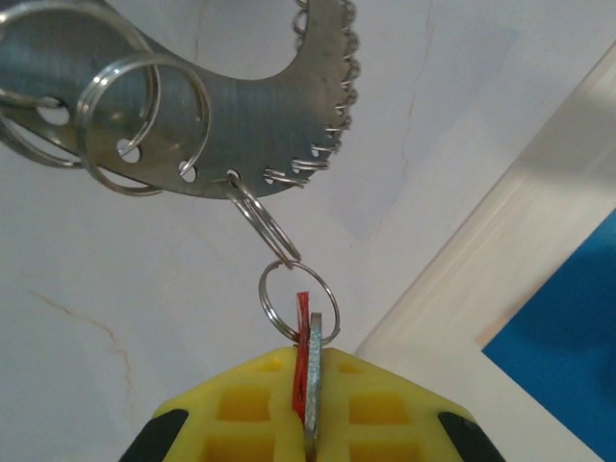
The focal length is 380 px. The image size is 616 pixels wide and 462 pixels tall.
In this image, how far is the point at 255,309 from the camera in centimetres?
32.0

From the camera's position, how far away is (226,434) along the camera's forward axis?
0.192ft

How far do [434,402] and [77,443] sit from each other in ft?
1.017

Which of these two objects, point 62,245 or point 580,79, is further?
point 580,79

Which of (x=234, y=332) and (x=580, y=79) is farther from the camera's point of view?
(x=580, y=79)

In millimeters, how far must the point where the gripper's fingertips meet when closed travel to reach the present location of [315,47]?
88

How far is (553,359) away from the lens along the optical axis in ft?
1.606

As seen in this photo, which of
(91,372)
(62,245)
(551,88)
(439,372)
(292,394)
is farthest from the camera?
(439,372)

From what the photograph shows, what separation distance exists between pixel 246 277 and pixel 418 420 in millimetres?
230

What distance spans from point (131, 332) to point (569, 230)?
535 mm

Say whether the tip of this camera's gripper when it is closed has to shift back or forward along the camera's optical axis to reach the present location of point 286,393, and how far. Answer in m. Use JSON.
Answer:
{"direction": "back", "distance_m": 0.024}

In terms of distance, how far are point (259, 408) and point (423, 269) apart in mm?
522

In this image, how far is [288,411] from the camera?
0.064 m

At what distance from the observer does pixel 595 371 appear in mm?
466

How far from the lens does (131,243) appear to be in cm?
19.4

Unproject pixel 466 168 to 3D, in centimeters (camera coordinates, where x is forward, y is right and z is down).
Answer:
(42.6, 18.1, -7.0)

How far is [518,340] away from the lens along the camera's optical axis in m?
0.514

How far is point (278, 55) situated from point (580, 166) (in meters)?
0.501

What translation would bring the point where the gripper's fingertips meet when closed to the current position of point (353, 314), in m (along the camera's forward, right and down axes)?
(0.394, 0.060, 0.074)

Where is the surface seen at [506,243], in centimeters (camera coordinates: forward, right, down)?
(53.8, 28.7, 1.7)

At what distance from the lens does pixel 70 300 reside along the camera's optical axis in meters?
0.193

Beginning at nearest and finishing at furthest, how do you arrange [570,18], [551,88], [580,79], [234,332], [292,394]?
[292,394] → [234,332] → [570,18] → [551,88] → [580,79]

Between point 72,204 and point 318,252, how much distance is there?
20.2 cm

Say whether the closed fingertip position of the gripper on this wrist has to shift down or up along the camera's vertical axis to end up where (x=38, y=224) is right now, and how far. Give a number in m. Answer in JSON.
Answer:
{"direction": "up", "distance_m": 0.036}

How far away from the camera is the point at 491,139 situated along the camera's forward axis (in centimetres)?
41.7

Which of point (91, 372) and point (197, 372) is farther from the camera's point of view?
point (197, 372)

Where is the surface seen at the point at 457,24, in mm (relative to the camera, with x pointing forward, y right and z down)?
(254, 103, -140)
